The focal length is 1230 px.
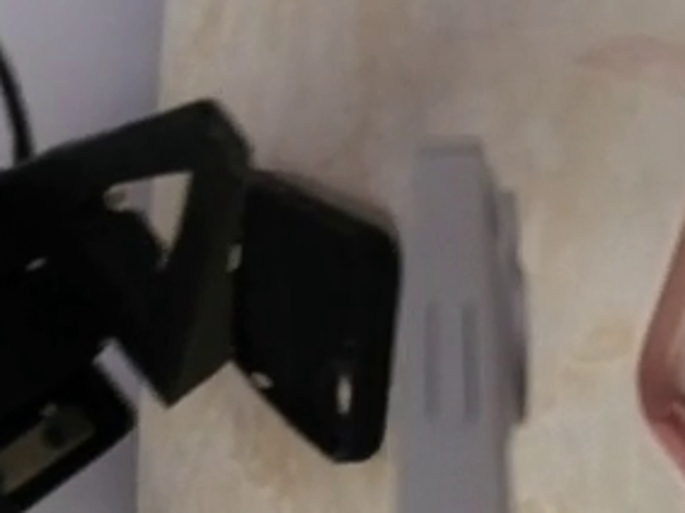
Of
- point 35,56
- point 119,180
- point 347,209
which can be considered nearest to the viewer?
point 119,180

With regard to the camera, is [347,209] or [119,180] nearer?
[119,180]

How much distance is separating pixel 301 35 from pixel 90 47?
26.4 centimetres

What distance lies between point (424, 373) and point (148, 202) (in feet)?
1.880

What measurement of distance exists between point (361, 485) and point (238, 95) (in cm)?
20.0

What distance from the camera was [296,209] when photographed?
0.428 meters

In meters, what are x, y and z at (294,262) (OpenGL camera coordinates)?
(-0.017, -0.002, -0.436)

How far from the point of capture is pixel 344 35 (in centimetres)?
41.5

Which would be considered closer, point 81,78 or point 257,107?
point 257,107

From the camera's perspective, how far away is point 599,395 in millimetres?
269

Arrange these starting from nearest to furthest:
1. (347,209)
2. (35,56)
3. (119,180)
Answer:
(119,180), (347,209), (35,56)

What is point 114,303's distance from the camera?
0.281 metres

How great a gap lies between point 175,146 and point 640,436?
114 millimetres

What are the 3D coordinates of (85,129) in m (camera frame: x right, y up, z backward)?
(-0.145, 0.072, -0.696)

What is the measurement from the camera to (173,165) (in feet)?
0.812

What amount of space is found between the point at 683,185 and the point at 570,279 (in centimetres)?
4.7

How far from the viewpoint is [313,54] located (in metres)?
0.445

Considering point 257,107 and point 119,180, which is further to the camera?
point 257,107

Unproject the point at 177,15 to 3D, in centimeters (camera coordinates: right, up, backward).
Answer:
(-8.4, 12.3, -62.7)

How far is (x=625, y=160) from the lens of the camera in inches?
10.36

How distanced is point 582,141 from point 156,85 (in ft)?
1.507

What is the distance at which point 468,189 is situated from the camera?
12.0cm

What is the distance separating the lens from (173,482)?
2.023 ft
